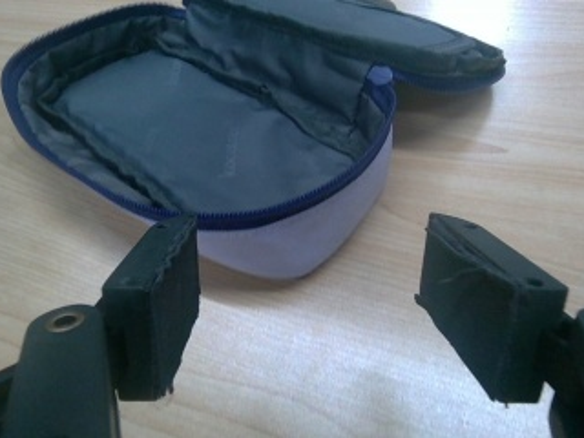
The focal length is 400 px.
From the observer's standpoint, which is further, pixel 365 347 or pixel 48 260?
pixel 48 260

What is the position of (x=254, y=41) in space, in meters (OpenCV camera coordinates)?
(-0.023, -0.109, 0.242)

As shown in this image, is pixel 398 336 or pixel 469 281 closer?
pixel 469 281

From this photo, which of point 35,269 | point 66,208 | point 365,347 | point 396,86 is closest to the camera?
point 365,347

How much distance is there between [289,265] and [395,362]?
0.055 meters

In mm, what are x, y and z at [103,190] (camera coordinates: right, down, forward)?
(-77, -12, 159)

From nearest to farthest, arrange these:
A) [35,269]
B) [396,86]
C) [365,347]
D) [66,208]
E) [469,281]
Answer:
[469,281] → [365,347] → [35,269] → [66,208] → [396,86]

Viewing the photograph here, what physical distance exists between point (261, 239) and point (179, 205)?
0.057m

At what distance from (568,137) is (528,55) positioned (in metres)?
0.076

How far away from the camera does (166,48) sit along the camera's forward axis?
0.270 meters

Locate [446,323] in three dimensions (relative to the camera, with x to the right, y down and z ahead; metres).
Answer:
(0.036, 0.025, 0.095)

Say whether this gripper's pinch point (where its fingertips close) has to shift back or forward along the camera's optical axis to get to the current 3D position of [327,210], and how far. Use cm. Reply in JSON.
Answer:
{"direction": "forward", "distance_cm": 4.0}

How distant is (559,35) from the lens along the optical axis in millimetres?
266

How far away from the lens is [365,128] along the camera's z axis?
0.666 feet

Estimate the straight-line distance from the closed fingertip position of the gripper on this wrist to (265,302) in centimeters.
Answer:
6.5

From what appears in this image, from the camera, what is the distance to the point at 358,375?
0.150 m

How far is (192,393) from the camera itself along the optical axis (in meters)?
0.150

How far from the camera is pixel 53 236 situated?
19.8 centimetres

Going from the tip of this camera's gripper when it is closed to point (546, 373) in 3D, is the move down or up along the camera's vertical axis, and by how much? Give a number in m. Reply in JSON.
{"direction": "down", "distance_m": 0.019}

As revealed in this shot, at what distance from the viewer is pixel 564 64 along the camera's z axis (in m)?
0.248

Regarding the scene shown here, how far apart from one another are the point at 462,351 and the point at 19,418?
8.3 centimetres

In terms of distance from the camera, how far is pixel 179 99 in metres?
0.242

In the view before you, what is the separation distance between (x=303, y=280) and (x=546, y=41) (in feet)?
0.764

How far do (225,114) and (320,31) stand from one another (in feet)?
0.228

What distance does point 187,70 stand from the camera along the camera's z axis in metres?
0.258

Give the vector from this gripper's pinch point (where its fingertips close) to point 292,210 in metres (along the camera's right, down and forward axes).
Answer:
(-0.004, -0.011, 0.030)

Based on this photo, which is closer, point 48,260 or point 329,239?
point 329,239
